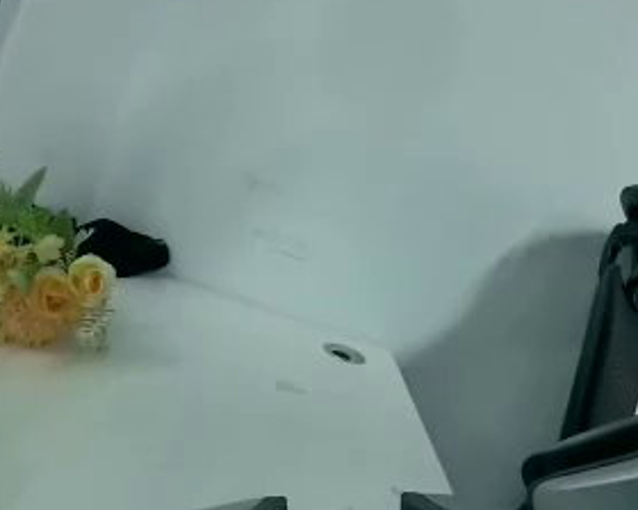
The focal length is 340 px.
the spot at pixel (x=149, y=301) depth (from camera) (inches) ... 17.7
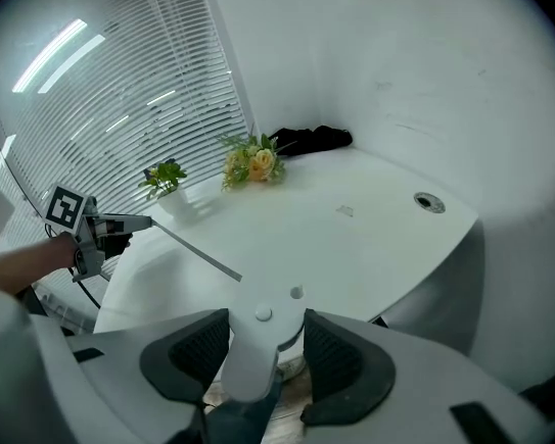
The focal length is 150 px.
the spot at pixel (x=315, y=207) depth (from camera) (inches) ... 11.1
